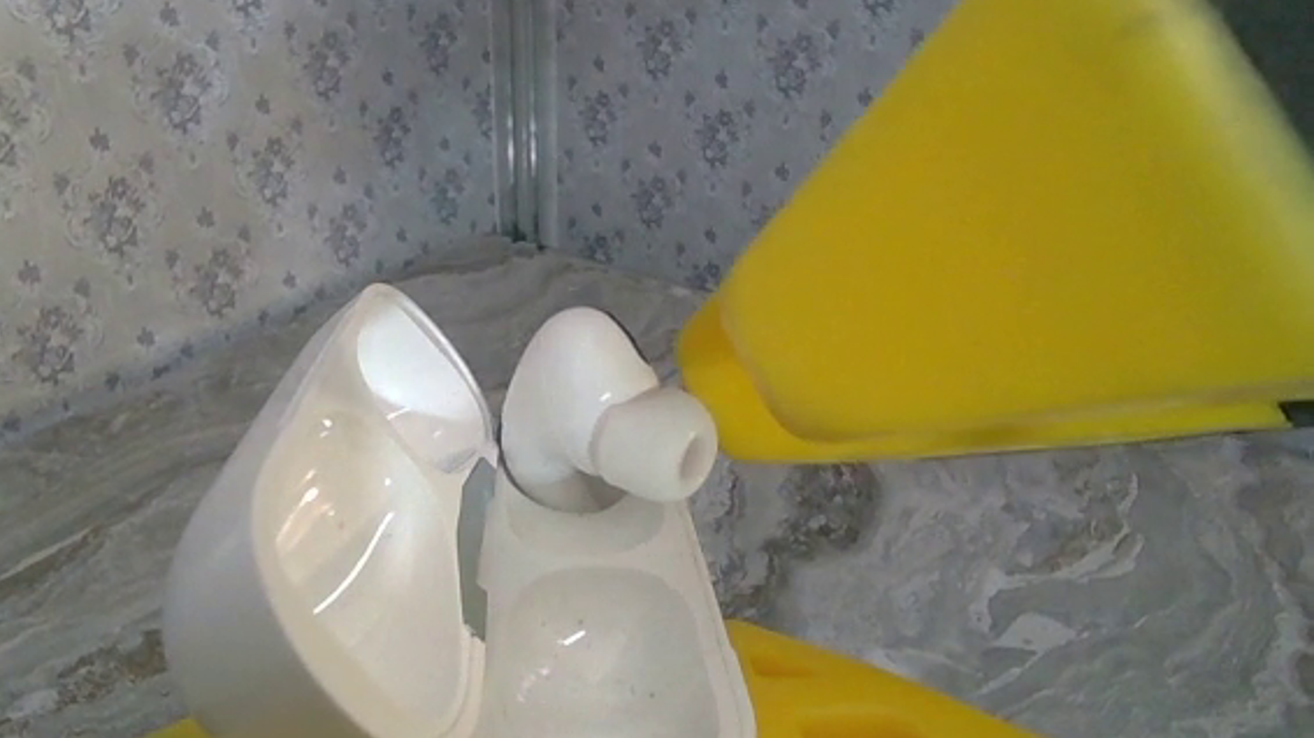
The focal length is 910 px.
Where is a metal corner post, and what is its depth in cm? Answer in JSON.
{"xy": [516, 5], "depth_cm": 78.2}
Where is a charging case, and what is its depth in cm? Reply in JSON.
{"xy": [583, 699], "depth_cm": 6.4}
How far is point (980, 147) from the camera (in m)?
0.048
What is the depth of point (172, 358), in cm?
60.8
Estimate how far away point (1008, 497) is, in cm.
47.2
